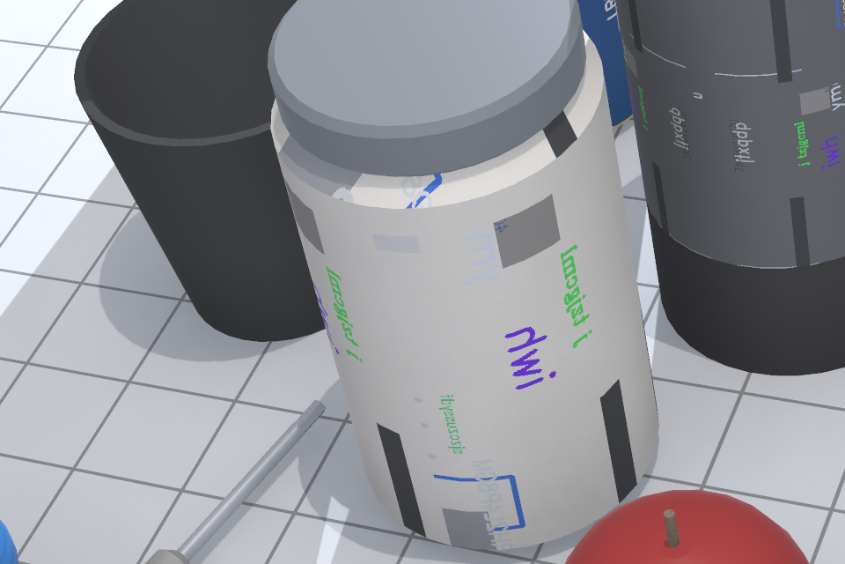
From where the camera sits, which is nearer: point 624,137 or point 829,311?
point 829,311

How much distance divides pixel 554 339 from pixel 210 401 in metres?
0.145

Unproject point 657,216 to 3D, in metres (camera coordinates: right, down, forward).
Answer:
(0.063, -0.017, 0.672)

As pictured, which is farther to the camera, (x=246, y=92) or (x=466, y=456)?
(x=246, y=92)

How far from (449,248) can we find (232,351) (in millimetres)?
165

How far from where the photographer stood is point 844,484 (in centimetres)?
64.8

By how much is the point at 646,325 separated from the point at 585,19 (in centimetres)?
9.4

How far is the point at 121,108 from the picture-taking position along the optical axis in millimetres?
712

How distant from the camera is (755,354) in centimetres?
67.7

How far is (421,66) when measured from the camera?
22.46 inches

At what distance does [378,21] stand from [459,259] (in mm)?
59

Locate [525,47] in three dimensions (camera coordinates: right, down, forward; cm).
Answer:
(2.3, -5.3, 56.9)

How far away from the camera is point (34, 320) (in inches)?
29.52

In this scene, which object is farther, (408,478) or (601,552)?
(408,478)

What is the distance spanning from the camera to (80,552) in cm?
67.8

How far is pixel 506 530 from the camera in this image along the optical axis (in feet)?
2.098

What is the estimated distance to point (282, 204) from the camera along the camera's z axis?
68.1 cm
